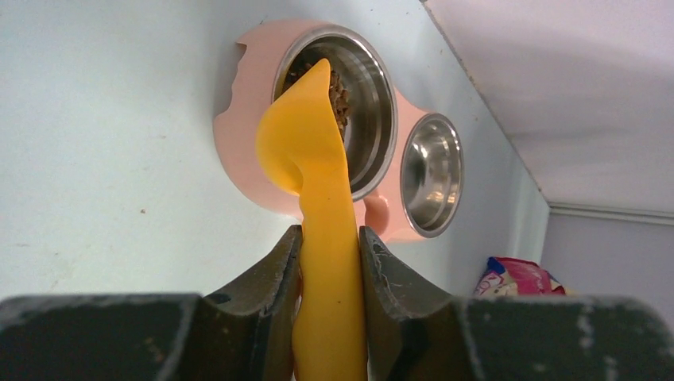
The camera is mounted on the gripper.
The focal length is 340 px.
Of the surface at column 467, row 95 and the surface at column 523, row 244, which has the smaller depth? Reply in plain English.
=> The surface at column 467, row 95 is in front.
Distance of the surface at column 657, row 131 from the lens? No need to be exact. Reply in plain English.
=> Looks like 549mm.
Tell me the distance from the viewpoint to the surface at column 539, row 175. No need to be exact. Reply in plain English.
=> 820mm.
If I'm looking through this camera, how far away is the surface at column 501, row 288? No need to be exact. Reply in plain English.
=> Roughly 544mm from the viewpoint.
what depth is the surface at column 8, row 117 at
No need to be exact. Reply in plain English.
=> 170mm from the camera.
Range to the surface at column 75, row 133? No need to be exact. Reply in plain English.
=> Its depth is about 189mm.
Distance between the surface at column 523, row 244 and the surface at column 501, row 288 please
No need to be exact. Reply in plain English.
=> About 294mm.
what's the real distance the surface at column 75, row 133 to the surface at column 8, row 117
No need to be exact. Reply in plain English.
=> It comes to 27mm.
